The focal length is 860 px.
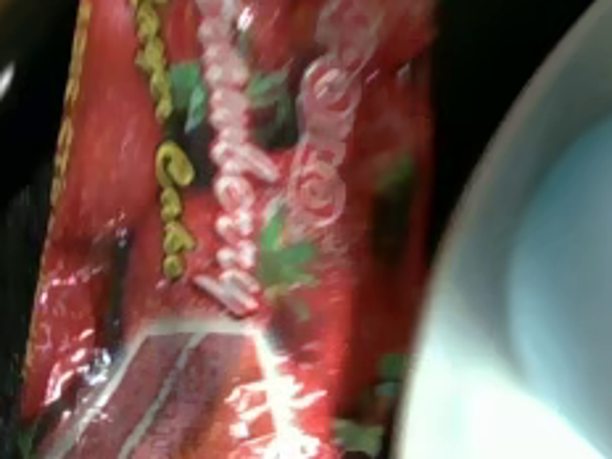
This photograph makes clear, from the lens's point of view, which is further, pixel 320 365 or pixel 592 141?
pixel 592 141

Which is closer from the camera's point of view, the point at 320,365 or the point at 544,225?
the point at 320,365

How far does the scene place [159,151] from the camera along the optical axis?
0.104 m

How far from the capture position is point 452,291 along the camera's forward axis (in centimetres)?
13.1

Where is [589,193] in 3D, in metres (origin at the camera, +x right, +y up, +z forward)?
(0.041, 0.005, 0.135)

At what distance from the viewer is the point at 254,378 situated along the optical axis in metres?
0.112

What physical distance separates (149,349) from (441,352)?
4.6 cm

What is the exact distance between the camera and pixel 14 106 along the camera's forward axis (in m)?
0.106

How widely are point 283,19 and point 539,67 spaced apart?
0.050 metres

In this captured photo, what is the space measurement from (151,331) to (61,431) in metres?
0.016

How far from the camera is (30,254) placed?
122mm

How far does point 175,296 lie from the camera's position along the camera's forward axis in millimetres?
107

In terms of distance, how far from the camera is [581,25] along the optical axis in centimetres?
13.3

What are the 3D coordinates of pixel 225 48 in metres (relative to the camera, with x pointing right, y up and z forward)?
(-0.010, 0.022, 0.106)

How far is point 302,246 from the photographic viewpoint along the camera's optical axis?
0.372 ft

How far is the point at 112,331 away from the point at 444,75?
66 millimetres

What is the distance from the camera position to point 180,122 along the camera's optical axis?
0.344 feet

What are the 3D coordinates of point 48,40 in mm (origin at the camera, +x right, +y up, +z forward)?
(-33, 24, 104)

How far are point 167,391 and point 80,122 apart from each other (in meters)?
0.035

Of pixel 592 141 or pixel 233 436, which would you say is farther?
pixel 592 141
